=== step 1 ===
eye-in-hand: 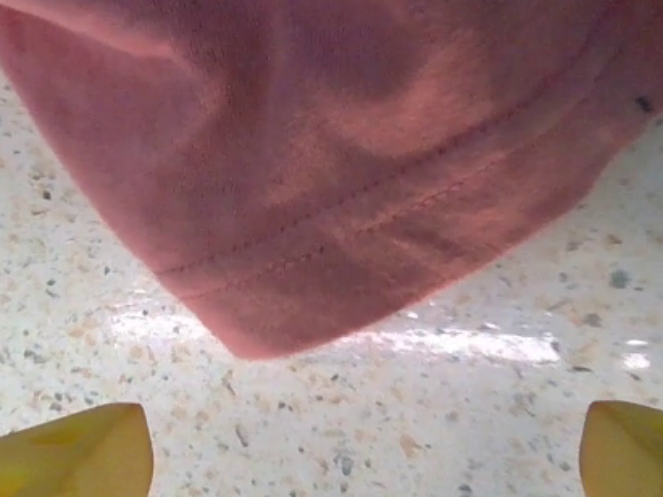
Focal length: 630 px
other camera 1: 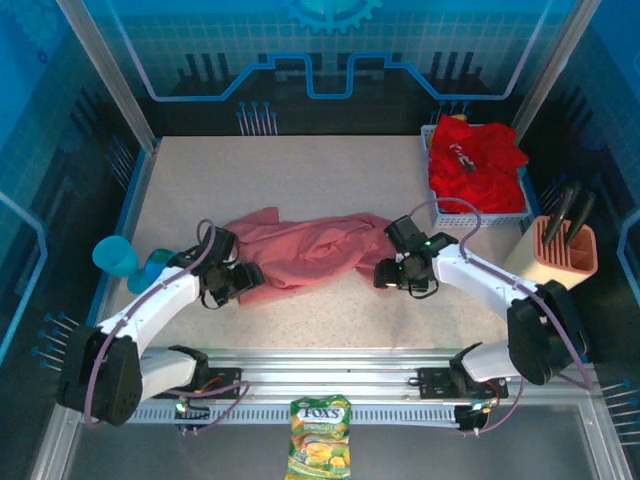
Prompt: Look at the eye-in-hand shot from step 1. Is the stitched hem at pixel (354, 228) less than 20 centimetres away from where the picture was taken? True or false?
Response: true

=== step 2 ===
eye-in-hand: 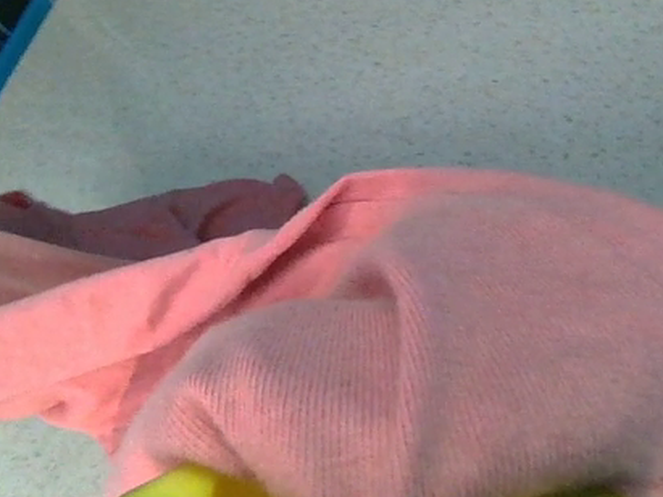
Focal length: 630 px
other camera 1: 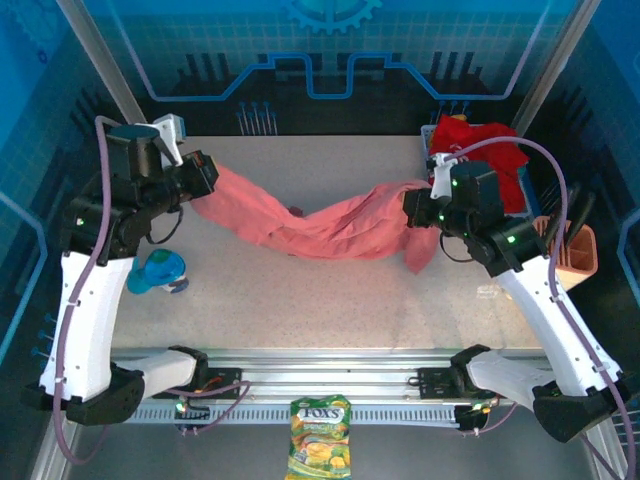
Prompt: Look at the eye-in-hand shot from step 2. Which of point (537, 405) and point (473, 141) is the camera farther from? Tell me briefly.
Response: I think point (473, 141).

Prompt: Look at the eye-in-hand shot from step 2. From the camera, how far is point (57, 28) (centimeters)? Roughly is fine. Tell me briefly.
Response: 79 centimetres or so.

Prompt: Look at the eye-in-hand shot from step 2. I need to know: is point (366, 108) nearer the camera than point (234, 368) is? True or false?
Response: false

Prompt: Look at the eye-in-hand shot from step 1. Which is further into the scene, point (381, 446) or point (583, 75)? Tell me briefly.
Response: That would be point (381, 446).

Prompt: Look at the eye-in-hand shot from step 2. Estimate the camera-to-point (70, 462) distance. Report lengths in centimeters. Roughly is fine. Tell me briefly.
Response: Its depth is about 51 centimetres.

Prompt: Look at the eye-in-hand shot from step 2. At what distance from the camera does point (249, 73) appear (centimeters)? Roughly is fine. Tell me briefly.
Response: 61 centimetres, roughly.

